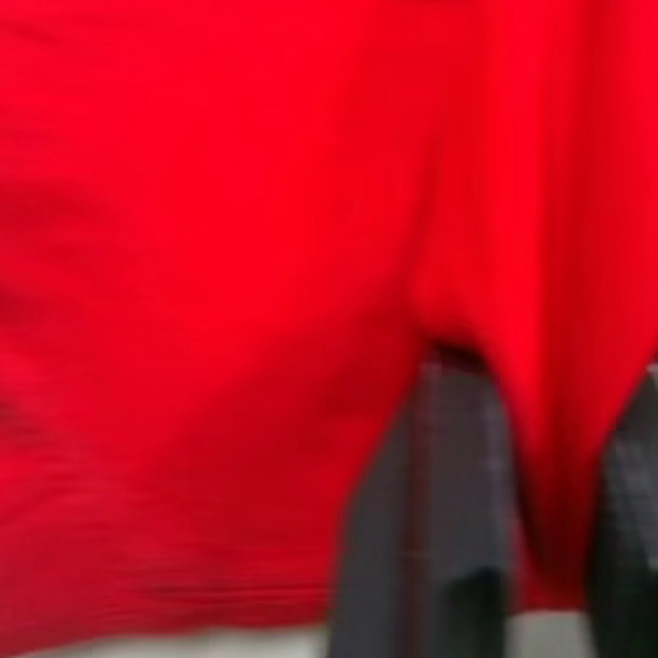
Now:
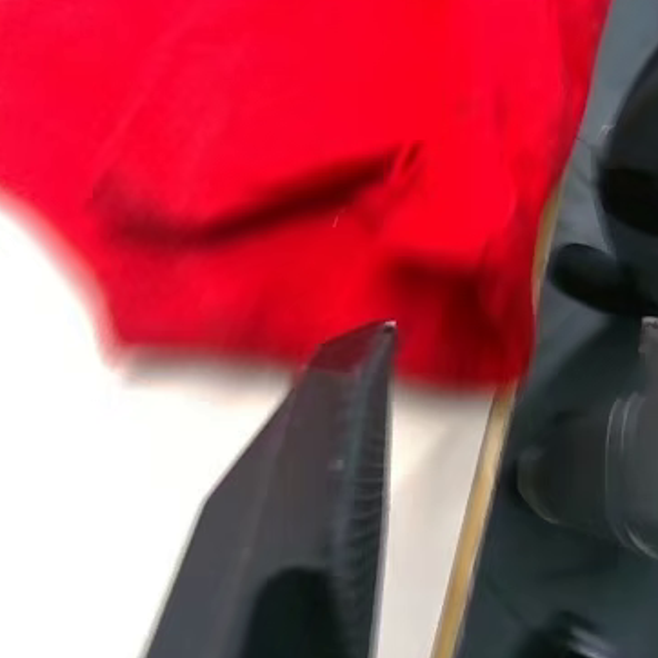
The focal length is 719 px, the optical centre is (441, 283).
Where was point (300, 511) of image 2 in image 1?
on the gripper
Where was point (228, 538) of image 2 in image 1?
on the gripper
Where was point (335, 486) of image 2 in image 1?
on the gripper
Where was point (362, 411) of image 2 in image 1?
on the gripper
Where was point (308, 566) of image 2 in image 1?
on the gripper
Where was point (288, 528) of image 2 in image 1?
on the gripper
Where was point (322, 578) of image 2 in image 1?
on the gripper
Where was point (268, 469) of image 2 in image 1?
on the gripper
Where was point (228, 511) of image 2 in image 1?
on the gripper
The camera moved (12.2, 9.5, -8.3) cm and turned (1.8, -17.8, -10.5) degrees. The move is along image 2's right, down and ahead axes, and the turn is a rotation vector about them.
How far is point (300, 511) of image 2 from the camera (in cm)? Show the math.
In image 1: it moves with the camera, so can't triangulate
Depth ~ 6.3 cm
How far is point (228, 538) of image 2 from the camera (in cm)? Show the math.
In image 1: it moves with the camera, so can't triangulate
Depth ~ 6.2 cm
